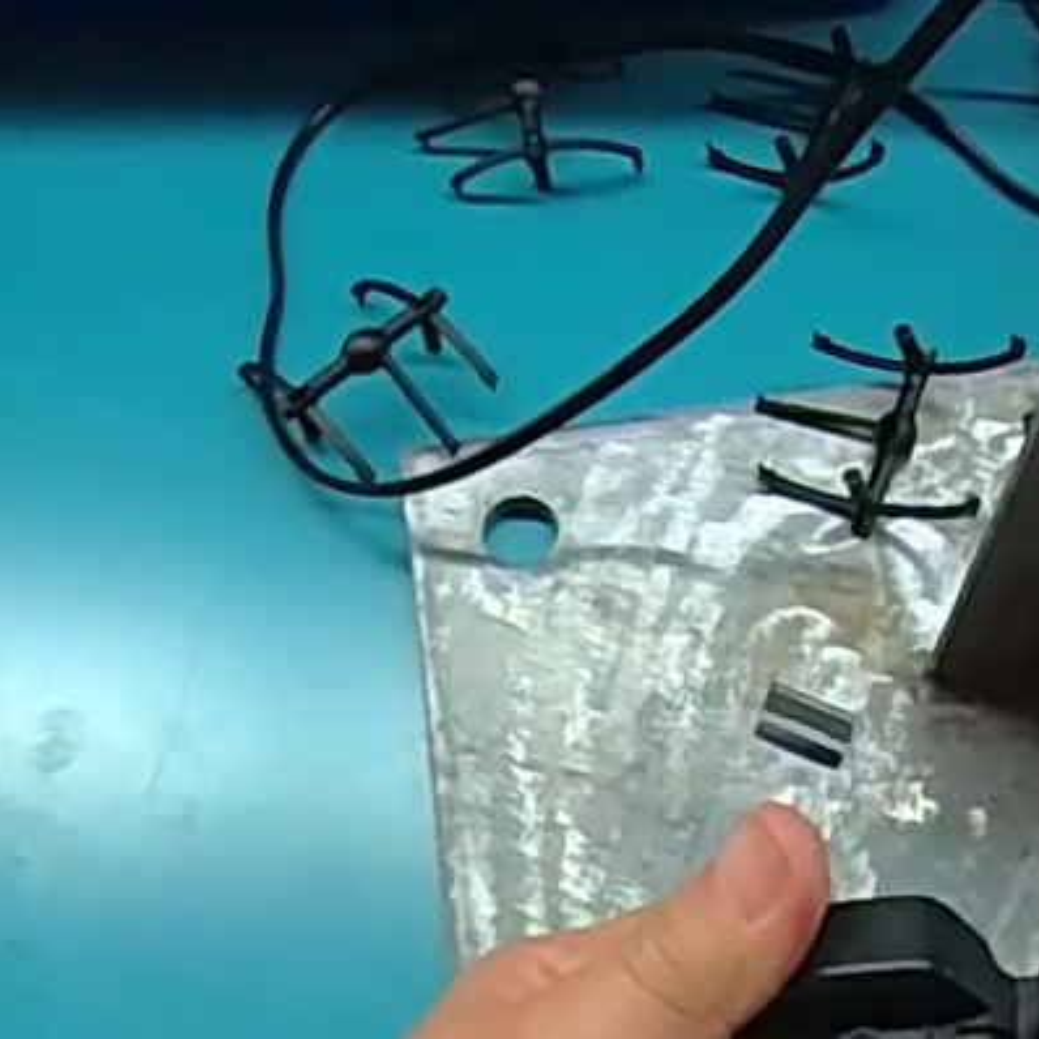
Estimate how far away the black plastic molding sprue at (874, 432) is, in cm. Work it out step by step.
Edges: (759, 484), (1025, 340)
Real size ≈ 7.2 cm
Apparent size = √((1025 - 759)² + (484 - 340)²) = 302 px
Focal length ≈ 1530 px
Depth = focal length · real size / apparent size = 1530 · 7.2 / 302 = 36.5 cm
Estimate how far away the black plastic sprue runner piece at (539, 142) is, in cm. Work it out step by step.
Edges: (449, 187), (639, 148)
Real size ≈ 5.5 cm
Apparent size = √((639 - 449)² + (187 - 148)²) = 194 px
Depth = focal length · real size / apparent size = 1530 · 5.5 / 194 = 43.4 cm
